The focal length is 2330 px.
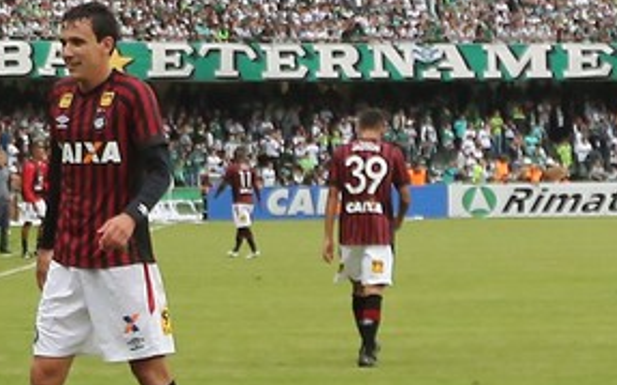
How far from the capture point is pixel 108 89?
10.6 meters

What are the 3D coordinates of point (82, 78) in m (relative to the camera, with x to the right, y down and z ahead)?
(-1.03, -0.52, 10.56)

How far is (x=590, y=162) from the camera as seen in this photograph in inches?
2637

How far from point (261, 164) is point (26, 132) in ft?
21.3

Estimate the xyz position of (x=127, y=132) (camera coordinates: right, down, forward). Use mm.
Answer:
(-823, -274, 10589)

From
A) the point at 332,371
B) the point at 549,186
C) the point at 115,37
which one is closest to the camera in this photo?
the point at 115,37

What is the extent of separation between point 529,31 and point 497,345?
50309 millimetres

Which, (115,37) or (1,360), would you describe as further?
(1,360)

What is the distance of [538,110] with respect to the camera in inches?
2782

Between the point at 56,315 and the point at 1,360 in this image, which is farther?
the point at 1,360

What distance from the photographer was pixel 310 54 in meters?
67.2

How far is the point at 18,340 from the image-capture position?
2131cm

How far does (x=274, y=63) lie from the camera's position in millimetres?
66938

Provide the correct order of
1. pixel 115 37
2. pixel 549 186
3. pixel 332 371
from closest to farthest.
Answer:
pixel 115 37, pixel 332 371, pixel 549 186

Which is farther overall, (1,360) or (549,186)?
(549,186)

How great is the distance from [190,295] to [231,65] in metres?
38.3

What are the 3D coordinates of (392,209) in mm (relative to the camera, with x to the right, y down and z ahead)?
(694, 142, 19296)

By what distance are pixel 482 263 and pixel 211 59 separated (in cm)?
3182

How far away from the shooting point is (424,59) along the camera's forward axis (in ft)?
223

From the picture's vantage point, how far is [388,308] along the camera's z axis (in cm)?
2534

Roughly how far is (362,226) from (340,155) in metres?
0.62

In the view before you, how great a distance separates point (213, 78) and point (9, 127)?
20.4ft

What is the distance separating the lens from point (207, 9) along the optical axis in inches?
2699
